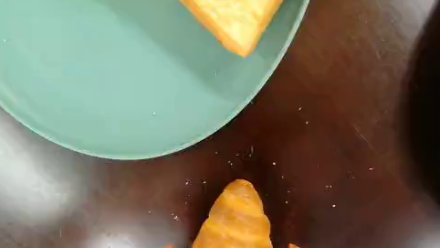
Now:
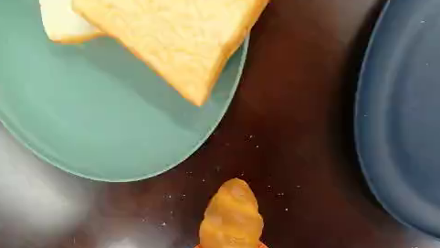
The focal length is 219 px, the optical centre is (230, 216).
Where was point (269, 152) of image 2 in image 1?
[321, 131]
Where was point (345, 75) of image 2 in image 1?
[429, 36]
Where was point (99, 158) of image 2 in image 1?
[99, 127]
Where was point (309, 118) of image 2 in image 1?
[378, 89]
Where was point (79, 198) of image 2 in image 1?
[70, 178]
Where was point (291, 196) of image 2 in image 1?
[341, 189]
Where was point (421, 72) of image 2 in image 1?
out of view
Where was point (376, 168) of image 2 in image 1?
out of view
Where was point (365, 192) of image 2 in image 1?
[433, 189]
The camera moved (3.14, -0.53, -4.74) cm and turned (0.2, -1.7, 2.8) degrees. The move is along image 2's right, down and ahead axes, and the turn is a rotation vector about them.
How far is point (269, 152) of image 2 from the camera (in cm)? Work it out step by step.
Same point in image 1: (321, 131)
Lens distortion: small
Corrected for the turn = (321, 131) rotated by (-0.2, 1.7, -2.8) degrees = (324, 126)
Shift in x = 324 - 269 = 55 px
Pixels from centre = 324 - 230 = 94 px
Depth = (focal length * move right - pixels from centre * move ahead) / shift = (219 * 3.14 - 94 * (-4.74)) / 55 = (687.66 - (-445.56)) / 55 = 1133.22 / 55 = 20.6 cm
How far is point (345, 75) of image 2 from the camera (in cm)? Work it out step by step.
Same point in image 1: (429, 36)
Lens distortion: too large to triangulate
Depth: about 17.9 cm
